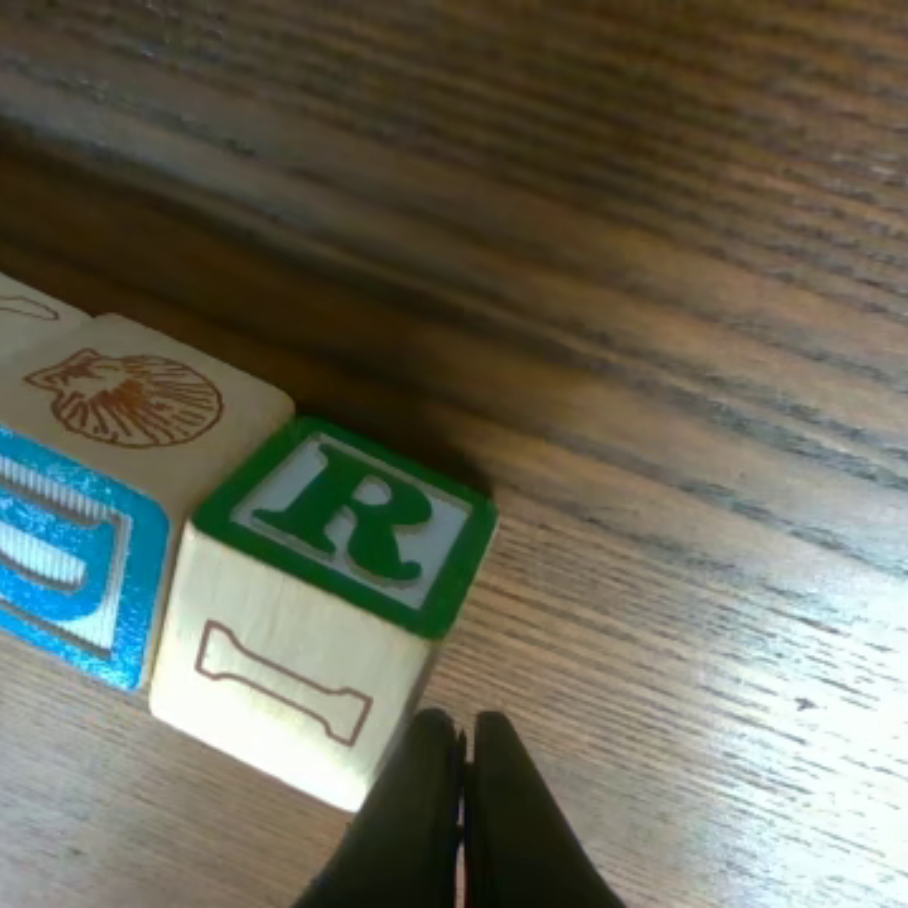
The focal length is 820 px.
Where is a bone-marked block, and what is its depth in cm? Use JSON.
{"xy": [331, 551], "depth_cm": 8.8}
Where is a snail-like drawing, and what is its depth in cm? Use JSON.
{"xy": [137, 402], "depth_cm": 9.5}
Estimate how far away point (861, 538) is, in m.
0.10
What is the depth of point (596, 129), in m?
0.09
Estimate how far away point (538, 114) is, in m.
0.09
